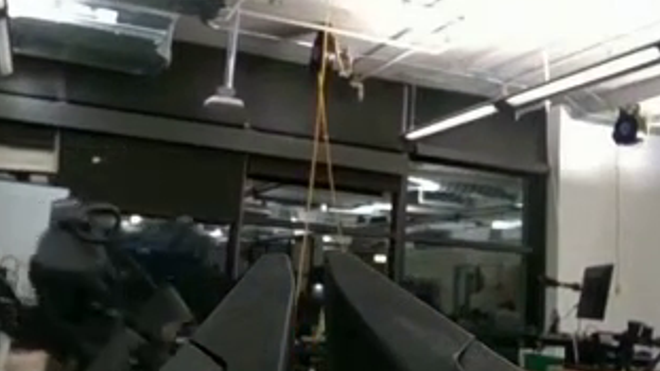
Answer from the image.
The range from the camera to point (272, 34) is four hundred seventy-eight centimetres.
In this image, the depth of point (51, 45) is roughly four hundred thirty centimetres.
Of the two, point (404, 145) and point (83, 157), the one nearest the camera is point (83, 157).
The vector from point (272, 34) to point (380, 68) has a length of eighty-one centimetres.
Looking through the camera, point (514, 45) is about four hundred fifty-three centimetres away.
